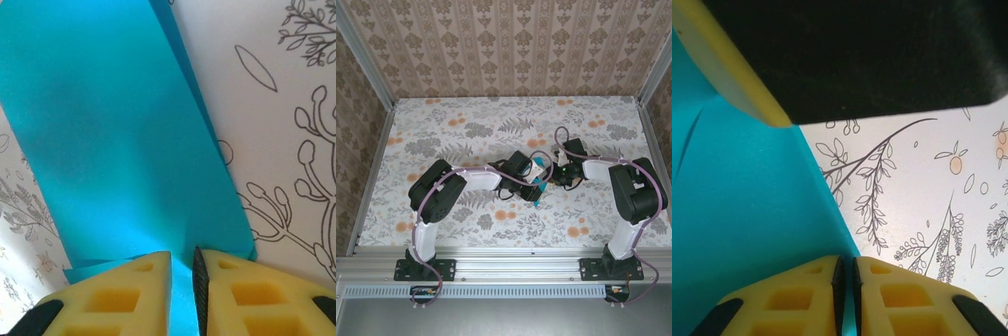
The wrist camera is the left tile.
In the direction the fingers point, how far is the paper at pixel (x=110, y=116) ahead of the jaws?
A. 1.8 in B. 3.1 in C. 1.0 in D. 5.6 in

C

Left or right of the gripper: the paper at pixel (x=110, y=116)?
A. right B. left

B

